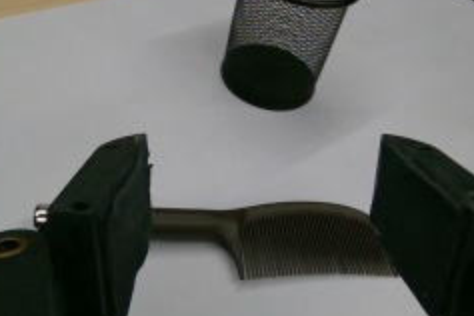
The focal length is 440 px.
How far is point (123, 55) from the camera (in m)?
0.364
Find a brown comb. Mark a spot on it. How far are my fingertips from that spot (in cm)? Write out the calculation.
Where the fingertips would meet: at (274, 175), depth ≈ 11.2 cm
Brown comb: at (293, 239), depth ≈ 27.0 cm
Ahead = object depth - fingertip depth = 27.0 - 11.2 = 15.8 cm
Right of the fingertips ≈ 2.5 cm
Down from the fingertips ≈ 4.2 cm
Straight-line distance = √(ahead² + right² + down²) = √(15.8² + 2.5² + 4.2²) = 16.5 cm
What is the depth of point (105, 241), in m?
0.073
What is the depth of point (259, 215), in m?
0.273
